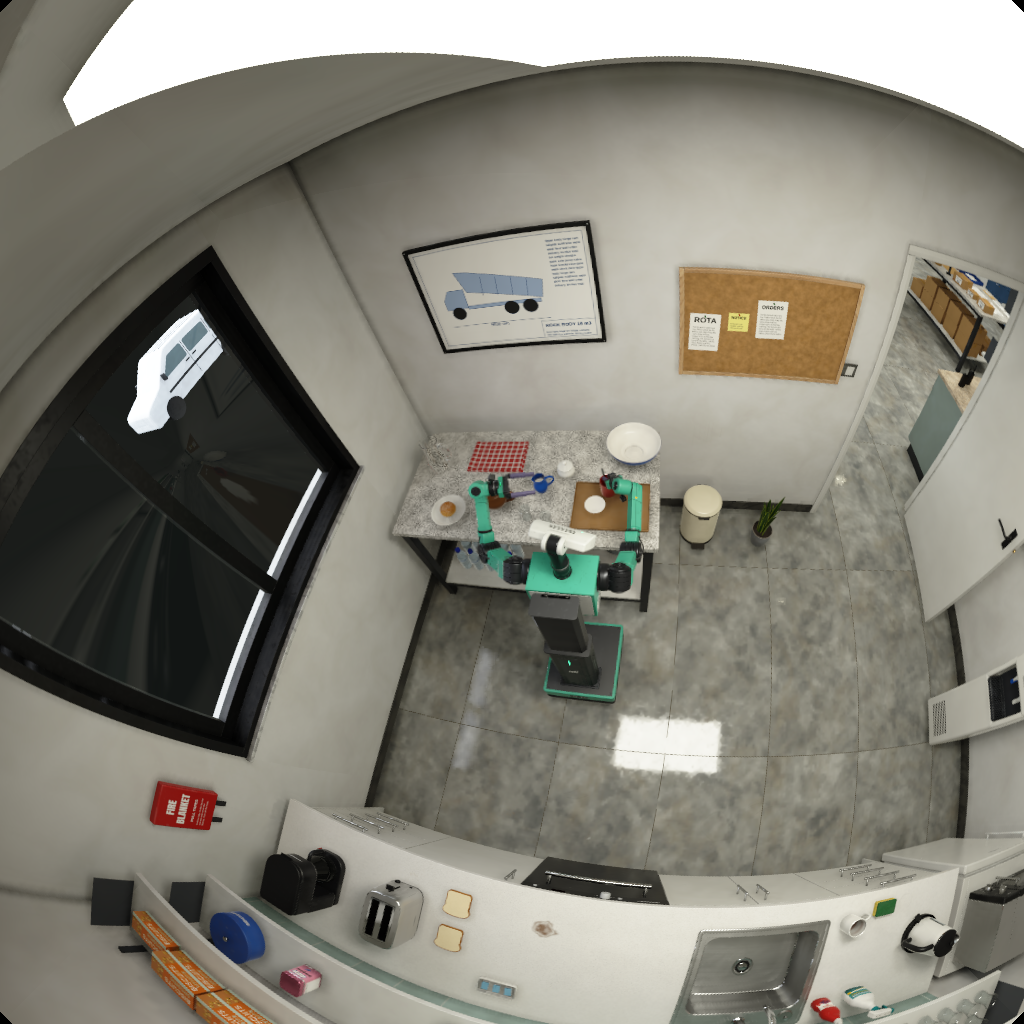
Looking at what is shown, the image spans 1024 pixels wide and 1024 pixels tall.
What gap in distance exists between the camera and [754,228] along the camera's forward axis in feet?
4.253

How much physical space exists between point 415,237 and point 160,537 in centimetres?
785.6

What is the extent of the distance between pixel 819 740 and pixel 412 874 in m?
2.263

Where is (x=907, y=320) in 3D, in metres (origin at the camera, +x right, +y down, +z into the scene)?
(5.157, -2.497, 3.529)

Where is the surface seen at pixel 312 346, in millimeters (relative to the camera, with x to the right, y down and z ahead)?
(-937, -777, 1776)

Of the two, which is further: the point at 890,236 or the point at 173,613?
the point at 173,613

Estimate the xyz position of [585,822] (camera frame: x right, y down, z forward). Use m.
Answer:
(0.409, 1.729, 1.947)

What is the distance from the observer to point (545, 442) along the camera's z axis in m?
2.426

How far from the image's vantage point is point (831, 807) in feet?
5.127

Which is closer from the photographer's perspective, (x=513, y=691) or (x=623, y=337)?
(x=623, y=337)

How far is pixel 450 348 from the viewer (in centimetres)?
221.2

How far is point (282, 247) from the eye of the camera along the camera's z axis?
1473 millimetres

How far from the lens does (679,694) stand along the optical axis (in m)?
2.244

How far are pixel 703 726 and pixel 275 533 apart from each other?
18.212 feet

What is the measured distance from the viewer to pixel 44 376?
650mm

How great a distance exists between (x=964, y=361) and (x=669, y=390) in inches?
177.94

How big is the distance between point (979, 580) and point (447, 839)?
10.976 feet

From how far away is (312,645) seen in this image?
73.60 inches

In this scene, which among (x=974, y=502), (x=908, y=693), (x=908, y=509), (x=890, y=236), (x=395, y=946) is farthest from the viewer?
(x=908, y=509)

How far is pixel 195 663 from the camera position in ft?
14.549

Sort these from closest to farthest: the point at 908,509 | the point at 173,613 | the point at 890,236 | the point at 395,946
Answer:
the point at 395,946 < the point at 890,236 < the point at 908,509 < the point at 173,613

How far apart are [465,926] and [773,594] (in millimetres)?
2514

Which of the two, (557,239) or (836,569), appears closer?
(557,239)
